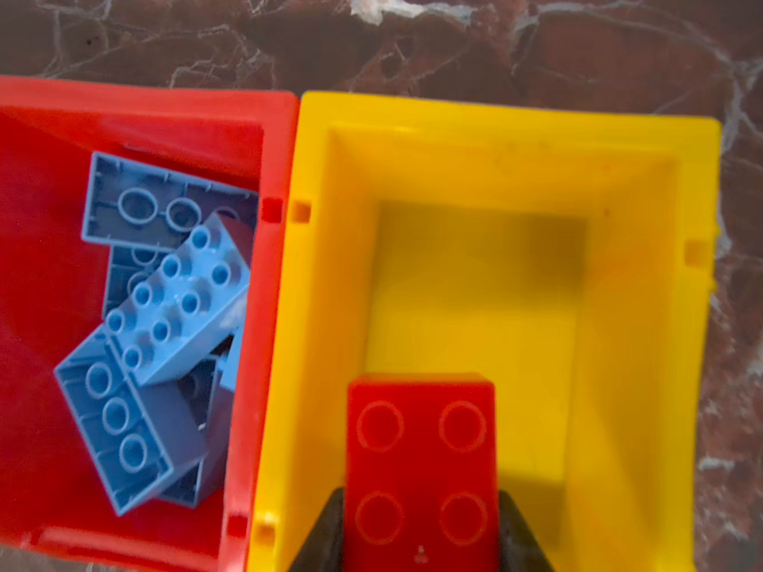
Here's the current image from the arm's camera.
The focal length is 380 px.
<question>In a mirror-image copy of this photo, is the blue studded plastic brick @ 140,431 to the right or left of the red lego @ 420,514?
A) right
B) left</question>
<answer>A) right</answer>
<question>For the red lego @ 420,514 to have a smaller x coordinate than the blue lego @ 185,308, which way must the x-axis increase across the image: left or right?
A) left
B) right</question>
<answer>A) left</answer>
<question>With scissors working down from the picture's top, which of the blue lego @ 185,308 or the red lego @ 420,514 do they reach first?
A) the red lego
B) the blue lego</question>
<answer>B) the blue lego</answer>
<question>Which way should the blue studded plastic brick @ 140,431 be pushed to move it toward the middle of the photo, left or right?
A) right
B) left</question>
<answer>A) right</answer>
<question>Suppose we store range-from-camera for the red lego @ 420,514 and the blue lego @ 185,308. Which gets the maximum of the two ranges, the blue lego @ 185,308 or the red lego @ 420,514?
A) the blue lego
B) the red lego</question>
<answer>A) the blue lego</answer>
